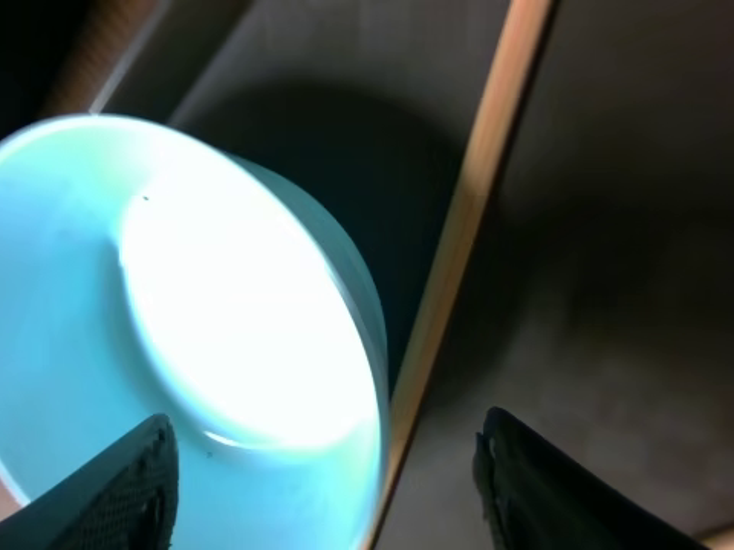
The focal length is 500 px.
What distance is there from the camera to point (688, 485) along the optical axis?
13.0 cm

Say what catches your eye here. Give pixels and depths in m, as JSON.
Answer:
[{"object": "chopstick", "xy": [462, 260], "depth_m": 0.124}]

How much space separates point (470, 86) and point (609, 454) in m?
0.10

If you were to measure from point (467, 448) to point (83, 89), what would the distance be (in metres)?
0.15

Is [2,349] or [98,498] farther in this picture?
[2,349]

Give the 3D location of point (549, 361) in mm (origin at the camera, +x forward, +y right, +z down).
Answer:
(130, 46, 22)

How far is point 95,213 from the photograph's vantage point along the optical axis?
13.0 centimetres

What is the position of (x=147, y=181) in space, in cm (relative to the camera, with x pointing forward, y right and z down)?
(13.0, -6.0, -2.6)

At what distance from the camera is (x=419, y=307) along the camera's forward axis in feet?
0.44

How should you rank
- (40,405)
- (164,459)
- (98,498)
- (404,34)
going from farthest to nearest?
(40,405) → (404,34) → (164,459) → (98,498)

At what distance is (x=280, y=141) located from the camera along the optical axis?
0.13 meters

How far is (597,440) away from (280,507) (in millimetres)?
87

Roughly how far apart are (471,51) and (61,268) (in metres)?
0.12

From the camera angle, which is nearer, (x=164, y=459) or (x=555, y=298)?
(x=164, y=459)

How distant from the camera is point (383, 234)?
0.430ft

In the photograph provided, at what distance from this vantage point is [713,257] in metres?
0.12

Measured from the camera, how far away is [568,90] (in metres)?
0.11

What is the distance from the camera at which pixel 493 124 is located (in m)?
0.12
